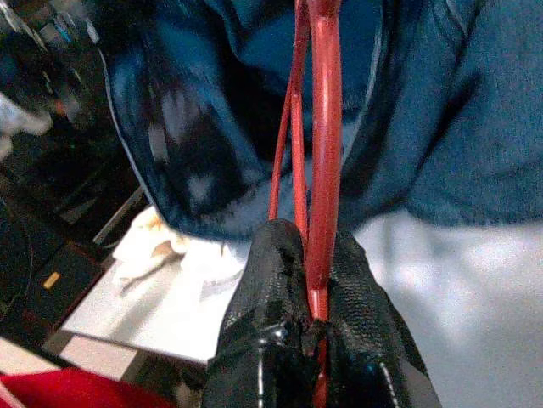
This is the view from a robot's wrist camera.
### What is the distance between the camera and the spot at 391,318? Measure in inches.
It's about 2.5in away.

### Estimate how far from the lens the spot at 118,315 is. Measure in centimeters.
Roughly 49.5cm.

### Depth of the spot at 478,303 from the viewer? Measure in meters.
I'd say 0.165m.

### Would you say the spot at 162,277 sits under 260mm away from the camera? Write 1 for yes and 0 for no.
0

